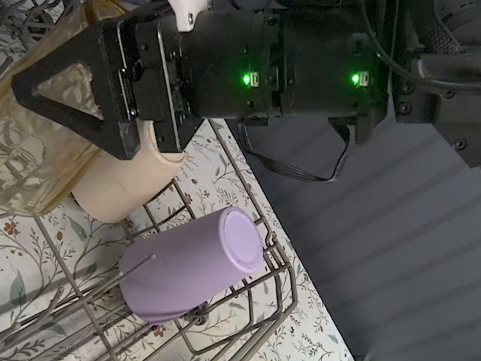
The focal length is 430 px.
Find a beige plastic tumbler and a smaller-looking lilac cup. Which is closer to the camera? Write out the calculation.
Beige plastic tumbler: at (24, 160), depth ≈ 27.7 cm
Smaller-looking lilac cup: at (207, 254), depth ≈ 37.7 cm
Compare the depths: 27.7 < 37.7
Answer: beige plastic tumbler
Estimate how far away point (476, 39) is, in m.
0.212
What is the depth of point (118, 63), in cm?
22.5
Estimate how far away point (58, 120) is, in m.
0.251
